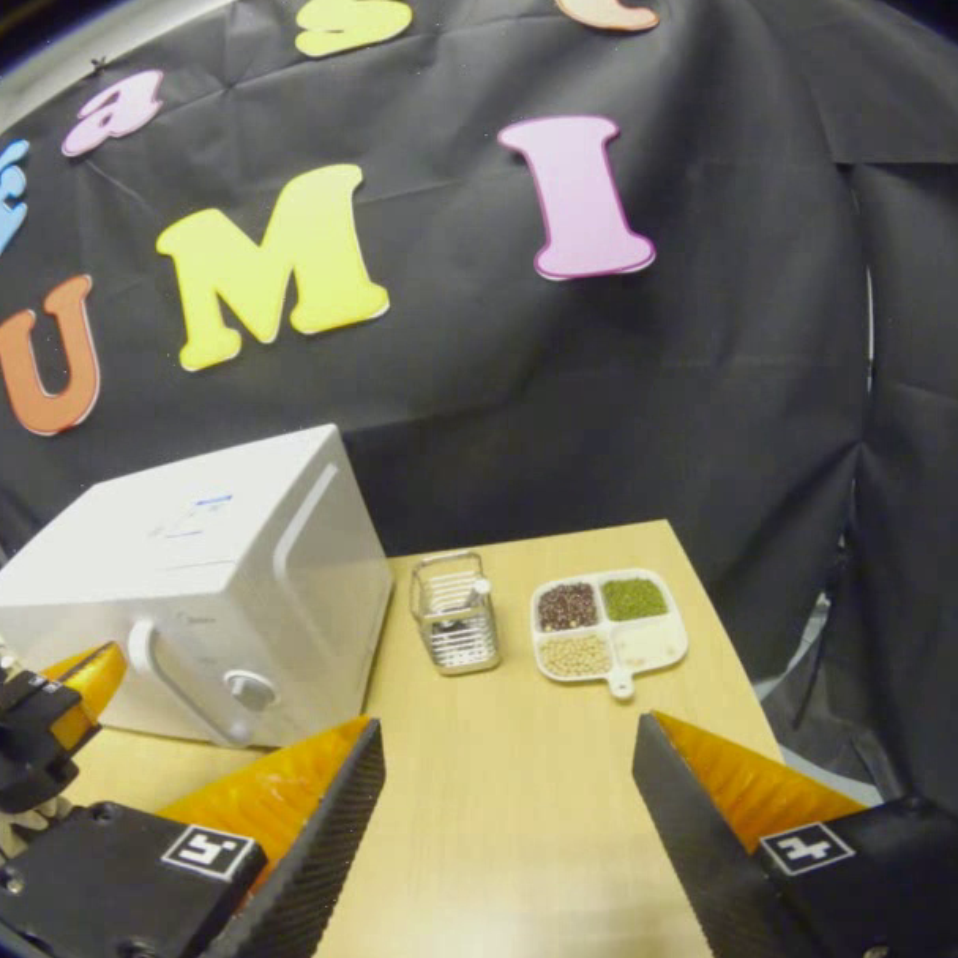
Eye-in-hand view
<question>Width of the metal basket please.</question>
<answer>76 millimetres</answer>
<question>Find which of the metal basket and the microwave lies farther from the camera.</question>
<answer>the metal basket</answer>
